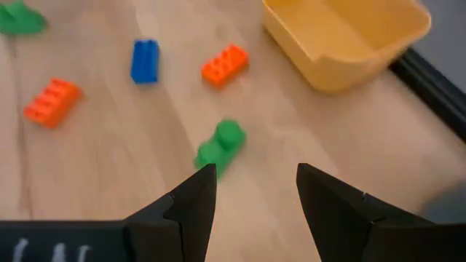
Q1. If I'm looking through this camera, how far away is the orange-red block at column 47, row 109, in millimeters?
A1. 285 mm

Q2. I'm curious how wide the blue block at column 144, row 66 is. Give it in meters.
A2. 0.033 m

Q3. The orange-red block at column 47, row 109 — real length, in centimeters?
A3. 6.2 cm

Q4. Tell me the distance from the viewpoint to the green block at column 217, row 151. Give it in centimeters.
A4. 24.8 cm

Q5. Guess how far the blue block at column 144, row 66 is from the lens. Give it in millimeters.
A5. 317 mm

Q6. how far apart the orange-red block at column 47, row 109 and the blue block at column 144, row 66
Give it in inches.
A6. 5.0 in

